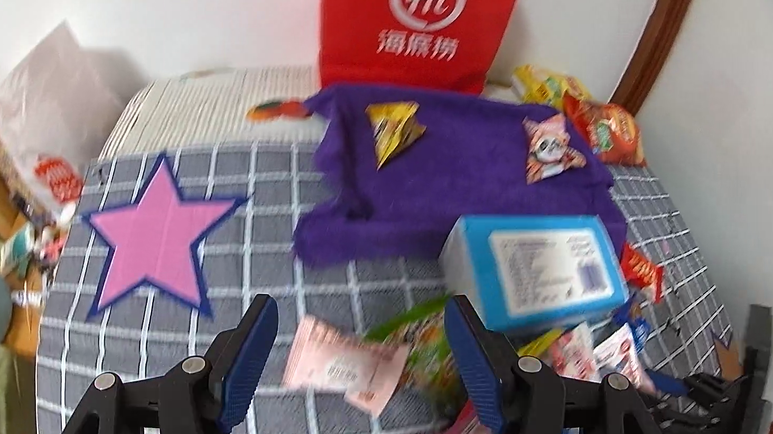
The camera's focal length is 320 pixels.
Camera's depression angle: 52°
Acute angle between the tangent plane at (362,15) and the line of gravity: 4°
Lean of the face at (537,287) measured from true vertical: 85°
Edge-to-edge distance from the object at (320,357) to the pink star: 0.073 m
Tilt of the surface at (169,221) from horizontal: 2°
